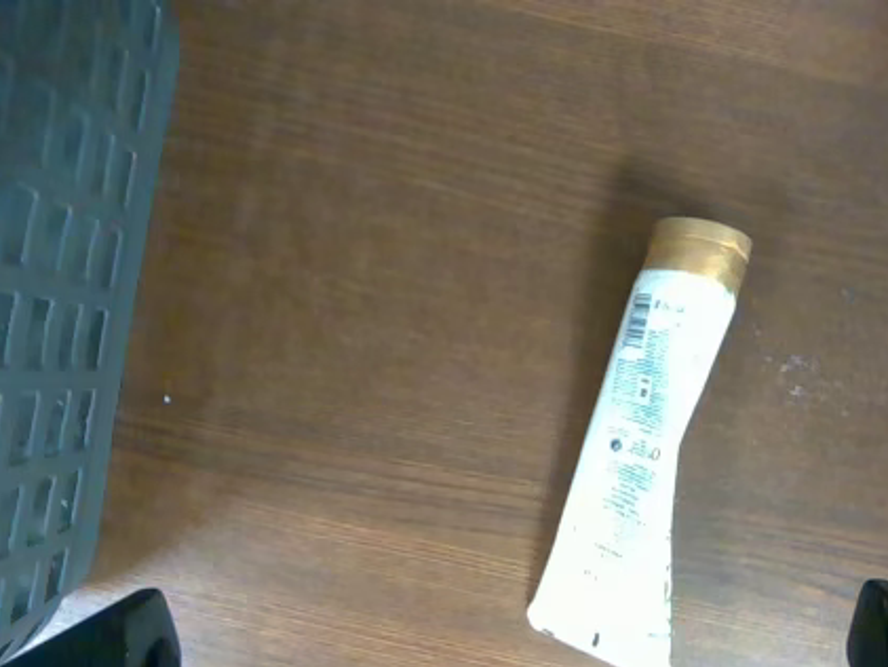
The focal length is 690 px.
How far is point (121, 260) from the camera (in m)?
0.325
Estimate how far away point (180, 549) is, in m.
0.352
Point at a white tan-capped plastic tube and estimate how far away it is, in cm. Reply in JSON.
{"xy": [604, 594], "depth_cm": 32.4}
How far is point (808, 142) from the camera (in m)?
0.361
